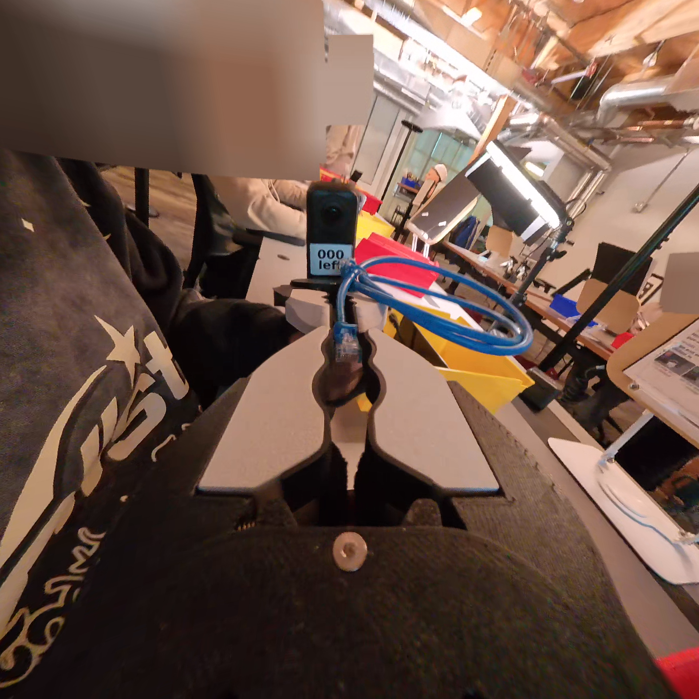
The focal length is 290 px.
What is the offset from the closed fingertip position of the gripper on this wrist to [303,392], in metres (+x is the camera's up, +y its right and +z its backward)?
(-0.021, -0.014, 0.055)

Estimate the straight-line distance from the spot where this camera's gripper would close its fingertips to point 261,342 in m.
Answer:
0.20

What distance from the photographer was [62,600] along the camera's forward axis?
0.546 ft

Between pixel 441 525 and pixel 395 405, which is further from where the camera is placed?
pixel 395 405

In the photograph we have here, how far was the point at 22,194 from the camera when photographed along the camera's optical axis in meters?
0.19

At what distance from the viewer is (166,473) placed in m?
0.07

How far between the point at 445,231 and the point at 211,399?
107.9 centimetres

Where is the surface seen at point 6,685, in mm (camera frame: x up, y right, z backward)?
(-166, -170, -145)

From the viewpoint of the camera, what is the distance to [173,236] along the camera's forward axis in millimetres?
2385

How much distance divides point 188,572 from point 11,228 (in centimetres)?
24.9

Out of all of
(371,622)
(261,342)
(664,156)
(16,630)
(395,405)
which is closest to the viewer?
(371,622)

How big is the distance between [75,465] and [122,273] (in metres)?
0.16

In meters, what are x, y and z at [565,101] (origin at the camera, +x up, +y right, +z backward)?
(3.615, 3.153, -4.273)

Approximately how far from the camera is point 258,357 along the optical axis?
1.040 feet

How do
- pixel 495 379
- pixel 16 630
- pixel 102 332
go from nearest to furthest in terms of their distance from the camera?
pixel 16 630 → pixel 102 332 → pixel 495 379

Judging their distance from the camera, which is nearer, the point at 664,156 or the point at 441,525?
the point at 441,525

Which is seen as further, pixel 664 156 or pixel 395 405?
pixel 664 156

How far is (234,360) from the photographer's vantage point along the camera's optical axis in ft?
1.07

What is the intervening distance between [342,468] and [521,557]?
0.29m

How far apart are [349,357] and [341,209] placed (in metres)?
0.17

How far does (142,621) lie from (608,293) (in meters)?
1.88

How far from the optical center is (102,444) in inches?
7.88

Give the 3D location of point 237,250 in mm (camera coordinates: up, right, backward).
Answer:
(350, -397, -1039)

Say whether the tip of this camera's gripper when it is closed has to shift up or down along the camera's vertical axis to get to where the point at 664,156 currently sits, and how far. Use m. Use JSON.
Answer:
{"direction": "up", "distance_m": 2.681}

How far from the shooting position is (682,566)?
40.7 centimetres

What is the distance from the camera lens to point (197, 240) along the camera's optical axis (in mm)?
1033

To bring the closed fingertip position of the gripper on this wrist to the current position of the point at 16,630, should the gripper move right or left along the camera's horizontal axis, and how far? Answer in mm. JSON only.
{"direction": "left", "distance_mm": 175}
